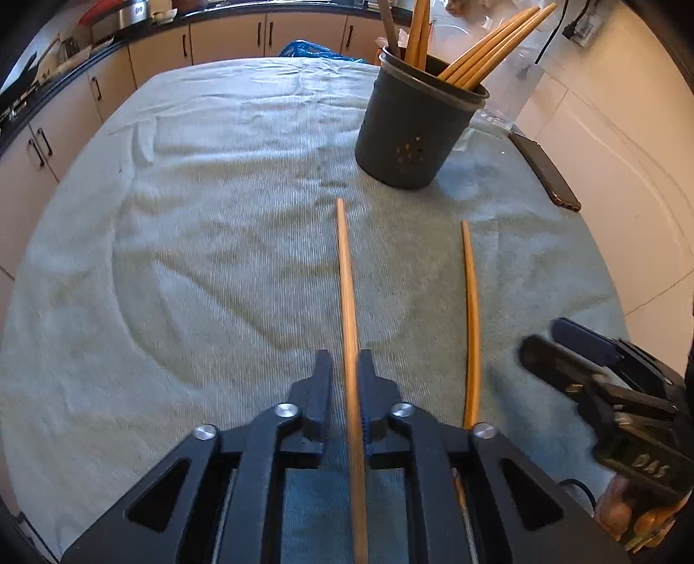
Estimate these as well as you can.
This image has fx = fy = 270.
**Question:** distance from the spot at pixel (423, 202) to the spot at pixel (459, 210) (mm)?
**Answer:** 36

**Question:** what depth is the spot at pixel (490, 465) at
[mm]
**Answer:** 52

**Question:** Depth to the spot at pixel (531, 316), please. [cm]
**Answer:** 17.4

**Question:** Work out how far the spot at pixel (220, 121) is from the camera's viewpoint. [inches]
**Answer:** 8.3

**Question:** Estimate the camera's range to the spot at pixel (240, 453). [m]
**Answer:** 0.064

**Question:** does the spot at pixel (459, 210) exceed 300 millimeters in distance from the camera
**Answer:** no

